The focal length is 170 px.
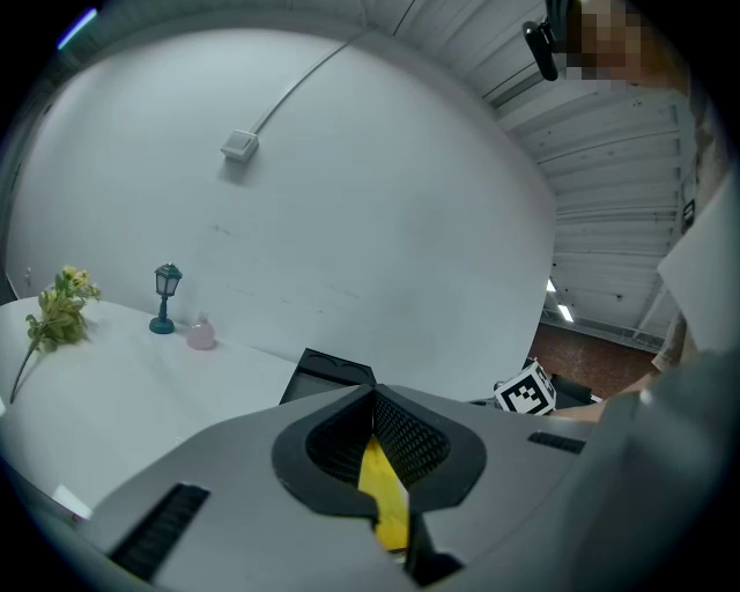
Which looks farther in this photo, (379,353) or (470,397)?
(470,397)

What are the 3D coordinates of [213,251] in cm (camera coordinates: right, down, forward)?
(-46.6, -13.1, 40.6)

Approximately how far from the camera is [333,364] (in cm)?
44.2

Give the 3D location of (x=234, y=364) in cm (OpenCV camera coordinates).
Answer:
(-34.8, 17.8, 36.2)

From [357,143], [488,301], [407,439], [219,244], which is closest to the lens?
[407,439]

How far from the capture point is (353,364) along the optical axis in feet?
1.587

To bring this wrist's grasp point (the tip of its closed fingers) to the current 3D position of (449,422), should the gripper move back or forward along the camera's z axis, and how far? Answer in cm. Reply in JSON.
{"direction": "back", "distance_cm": 4.9}

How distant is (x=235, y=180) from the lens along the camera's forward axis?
395mm

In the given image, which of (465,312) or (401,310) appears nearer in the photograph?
(401,310)

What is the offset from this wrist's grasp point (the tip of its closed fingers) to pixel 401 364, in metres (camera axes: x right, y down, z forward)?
(0.117, 0.223, 0.549)

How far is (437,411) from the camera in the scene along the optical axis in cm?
7.4

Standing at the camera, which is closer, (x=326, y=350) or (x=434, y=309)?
(x=326, y=350)

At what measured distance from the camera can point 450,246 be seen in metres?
0.667

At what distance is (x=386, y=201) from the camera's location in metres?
0.558

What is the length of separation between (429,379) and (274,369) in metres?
0.636

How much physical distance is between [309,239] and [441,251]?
0.492 metres

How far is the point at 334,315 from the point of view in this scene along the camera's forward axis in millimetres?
552

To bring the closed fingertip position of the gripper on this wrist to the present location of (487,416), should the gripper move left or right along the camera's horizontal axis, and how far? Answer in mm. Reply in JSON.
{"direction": "right", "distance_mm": 48}

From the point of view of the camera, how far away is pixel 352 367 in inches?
18.45

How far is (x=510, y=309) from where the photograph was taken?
0.876m

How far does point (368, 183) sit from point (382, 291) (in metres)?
0.377

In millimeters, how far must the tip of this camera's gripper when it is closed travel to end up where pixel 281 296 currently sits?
475

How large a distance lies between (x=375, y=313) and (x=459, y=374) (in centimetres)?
58.6

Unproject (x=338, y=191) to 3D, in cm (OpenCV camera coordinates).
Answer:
(-10.3, -33.4, 50.4)

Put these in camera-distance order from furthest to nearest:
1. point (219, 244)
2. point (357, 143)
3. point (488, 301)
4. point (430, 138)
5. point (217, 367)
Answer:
point (488, 301) → point (430, 138) → point (357, 143) → point (219, 244) → point (217, 367)

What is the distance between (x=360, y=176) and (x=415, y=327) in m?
0.584

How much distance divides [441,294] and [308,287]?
50.5 centimetres
